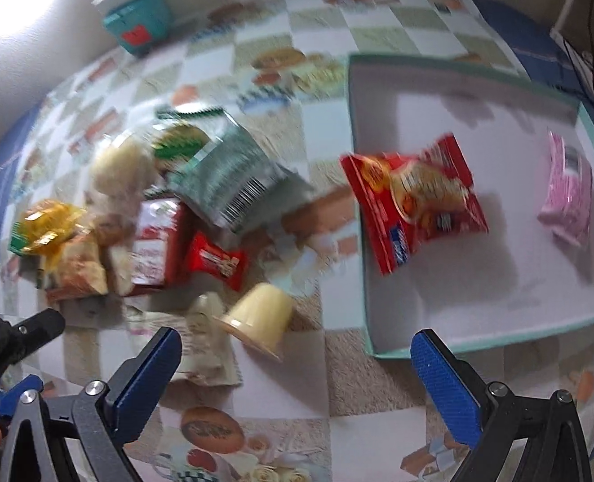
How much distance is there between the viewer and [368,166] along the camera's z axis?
15.6cm

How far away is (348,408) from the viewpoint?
0.158 metres

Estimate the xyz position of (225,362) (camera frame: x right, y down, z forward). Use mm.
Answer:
(-50, 86, 177)

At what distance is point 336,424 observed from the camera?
15.5 cm

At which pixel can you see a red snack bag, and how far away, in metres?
(415,202), 0.142 metres

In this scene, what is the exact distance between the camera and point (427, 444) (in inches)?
5.47

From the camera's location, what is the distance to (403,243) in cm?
15.3

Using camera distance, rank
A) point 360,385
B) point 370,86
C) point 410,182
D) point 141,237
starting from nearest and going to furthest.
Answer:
point 410,182 → point 360,385 → point 141,237 → point 370,86

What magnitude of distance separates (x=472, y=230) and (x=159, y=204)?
0.219 meters

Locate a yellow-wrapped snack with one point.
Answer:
(44, 220)

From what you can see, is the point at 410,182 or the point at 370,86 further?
the point at 370,86

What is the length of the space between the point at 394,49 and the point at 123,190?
300mm

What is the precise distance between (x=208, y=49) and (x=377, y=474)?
1.487 feet

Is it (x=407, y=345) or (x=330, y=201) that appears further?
(x=330, y=201)

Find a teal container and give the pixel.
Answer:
[139, 22]

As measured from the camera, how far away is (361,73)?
8.16 inches

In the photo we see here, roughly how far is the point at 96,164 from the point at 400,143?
26.1 centimetres

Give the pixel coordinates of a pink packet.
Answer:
[569, 193]

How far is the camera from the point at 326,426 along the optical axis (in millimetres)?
156

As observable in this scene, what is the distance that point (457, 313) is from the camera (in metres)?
0.161

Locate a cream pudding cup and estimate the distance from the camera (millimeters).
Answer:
(260, 318), 151 millimeters

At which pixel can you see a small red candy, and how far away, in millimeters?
[215,262], 178 millimeters

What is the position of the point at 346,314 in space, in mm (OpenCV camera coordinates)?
(33, 48, 175)
